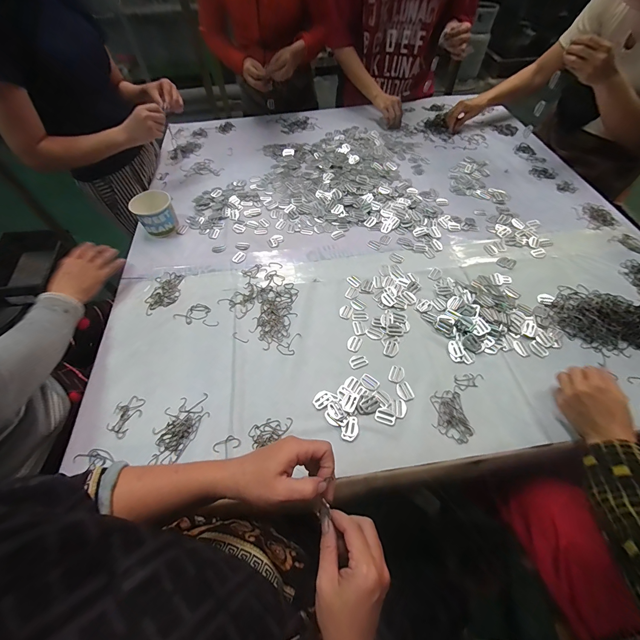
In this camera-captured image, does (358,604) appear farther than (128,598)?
Yes

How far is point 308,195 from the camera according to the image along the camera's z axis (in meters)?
0.840

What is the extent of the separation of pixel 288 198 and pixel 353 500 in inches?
28.44

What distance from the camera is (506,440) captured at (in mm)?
457

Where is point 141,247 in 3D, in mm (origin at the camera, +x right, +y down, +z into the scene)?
(-441, -180, 742)

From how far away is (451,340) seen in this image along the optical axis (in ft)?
1.840

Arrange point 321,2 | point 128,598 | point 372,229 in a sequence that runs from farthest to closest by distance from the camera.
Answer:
point 321,2
point 372,229
point 128,598

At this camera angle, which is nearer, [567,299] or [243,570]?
[243,570]

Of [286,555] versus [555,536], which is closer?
[286,555]

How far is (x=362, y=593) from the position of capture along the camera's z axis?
0.887 feet

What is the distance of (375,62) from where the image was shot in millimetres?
1088

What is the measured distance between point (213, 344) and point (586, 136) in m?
1.331

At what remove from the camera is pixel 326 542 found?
315 millimetres

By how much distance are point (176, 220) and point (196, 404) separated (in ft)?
1.651

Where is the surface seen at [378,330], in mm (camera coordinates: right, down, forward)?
(114, 21, 582)

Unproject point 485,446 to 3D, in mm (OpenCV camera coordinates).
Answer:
(251, 192, 454)

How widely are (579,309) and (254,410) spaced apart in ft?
2.132

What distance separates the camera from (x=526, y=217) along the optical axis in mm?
759

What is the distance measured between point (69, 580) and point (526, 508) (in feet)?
2.003

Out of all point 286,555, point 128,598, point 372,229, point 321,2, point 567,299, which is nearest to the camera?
point 128,598

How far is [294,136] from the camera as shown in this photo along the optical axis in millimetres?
1042

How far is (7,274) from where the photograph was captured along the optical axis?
4.086 feet

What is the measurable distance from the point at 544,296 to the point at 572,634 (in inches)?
21.86
